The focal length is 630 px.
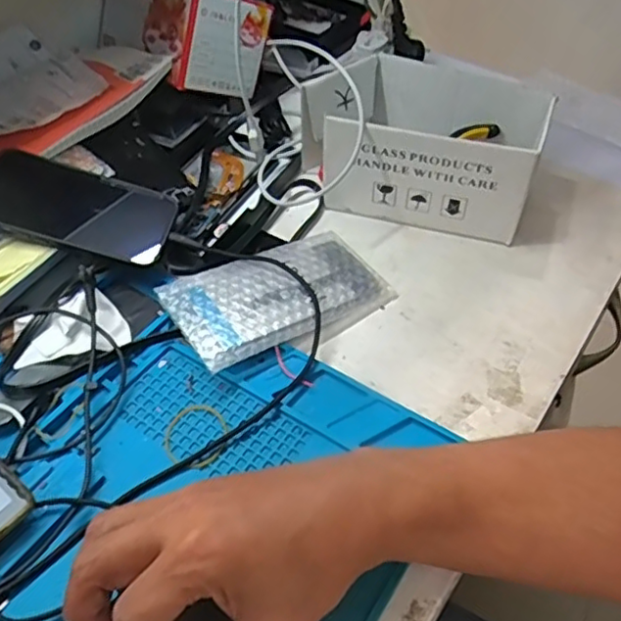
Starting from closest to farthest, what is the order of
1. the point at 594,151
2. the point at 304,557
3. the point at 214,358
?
the point at 304,557 < the point at 214,358 < the point at 594,151

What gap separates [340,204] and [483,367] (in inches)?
8.31

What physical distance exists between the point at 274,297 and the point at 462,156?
190mm

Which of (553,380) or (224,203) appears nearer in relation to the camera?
(553,380)

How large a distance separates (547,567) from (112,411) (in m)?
0.290

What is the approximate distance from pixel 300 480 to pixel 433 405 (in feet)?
0.525

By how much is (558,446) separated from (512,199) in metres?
0.243

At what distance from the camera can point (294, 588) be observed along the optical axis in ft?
0.931

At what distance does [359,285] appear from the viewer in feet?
1.681

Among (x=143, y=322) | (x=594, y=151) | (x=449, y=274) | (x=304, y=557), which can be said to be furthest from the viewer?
(x=594, y=151)

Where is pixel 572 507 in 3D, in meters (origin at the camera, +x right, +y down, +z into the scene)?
(0.138, 0.104, 0.331)

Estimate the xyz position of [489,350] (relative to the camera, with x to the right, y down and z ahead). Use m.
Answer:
(0.136, 0.030, 0.479)

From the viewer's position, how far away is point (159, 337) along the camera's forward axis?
1.551 ft

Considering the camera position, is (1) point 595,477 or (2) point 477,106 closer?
(1) point 595,477

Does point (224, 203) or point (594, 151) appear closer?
point (224, 203)

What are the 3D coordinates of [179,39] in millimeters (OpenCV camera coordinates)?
(-126, -262, 611)

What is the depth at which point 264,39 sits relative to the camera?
65.9 cm

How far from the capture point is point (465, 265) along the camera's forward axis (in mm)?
546

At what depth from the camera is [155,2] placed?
2.071 feet

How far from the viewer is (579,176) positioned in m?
0.628

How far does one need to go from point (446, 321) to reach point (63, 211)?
1.043ft

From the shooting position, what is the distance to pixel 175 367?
46.2cm

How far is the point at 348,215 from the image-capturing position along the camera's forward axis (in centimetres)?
58.5
